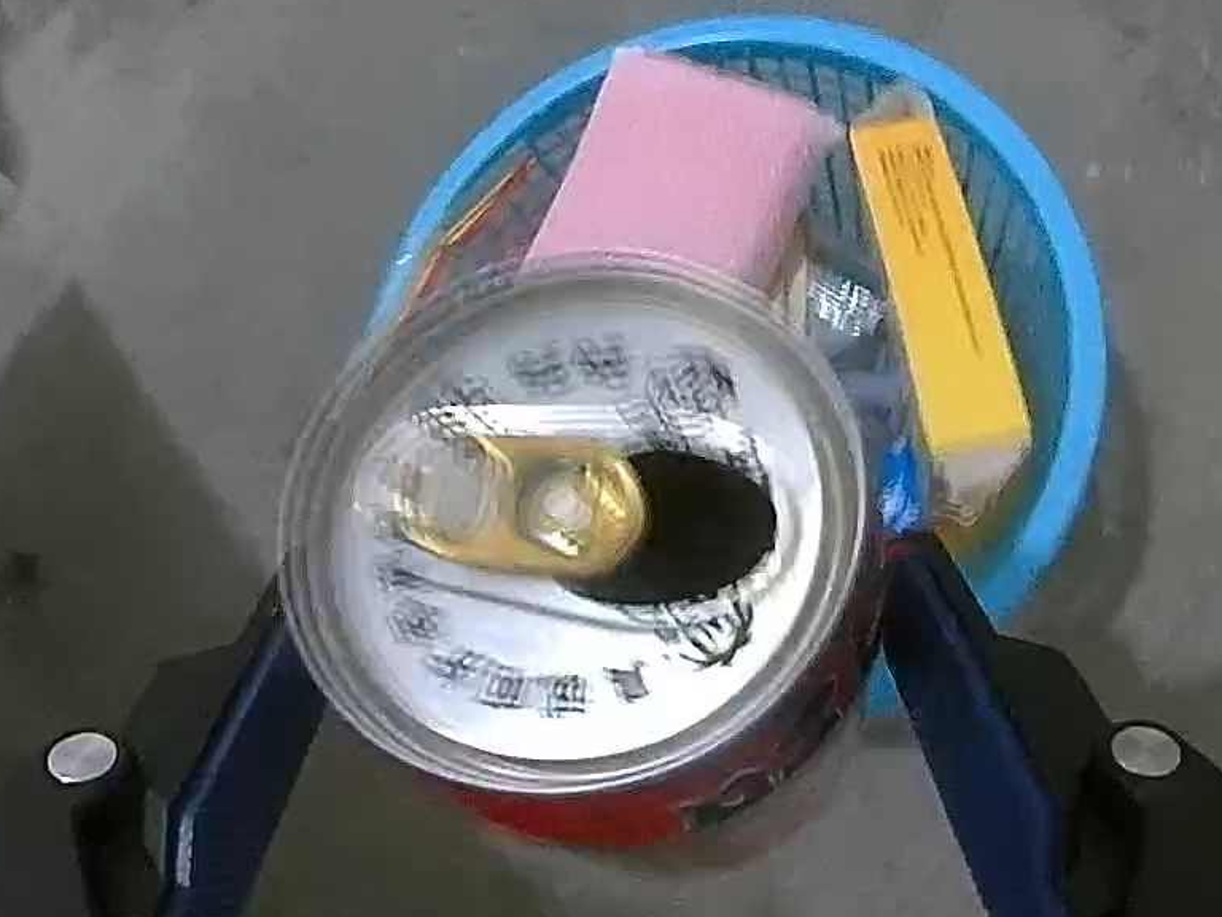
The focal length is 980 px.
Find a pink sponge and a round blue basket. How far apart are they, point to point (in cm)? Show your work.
Pink sponge: pixel (691, 159), depth ≈ 31.1 cm
Round blue basket: pixel (840, 67), depth ≈ 33.3 cm
Gap across the image ≈ 6.8 cm
Depth gap = 33.3 − 31.1 = 2.2 cm
Distance = √(gap across the image² + depth gap²) = √(6.8² + 2.2²) = 7.1 cm
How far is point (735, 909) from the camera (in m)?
0.439
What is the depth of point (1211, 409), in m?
0.433
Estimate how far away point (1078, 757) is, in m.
0.074
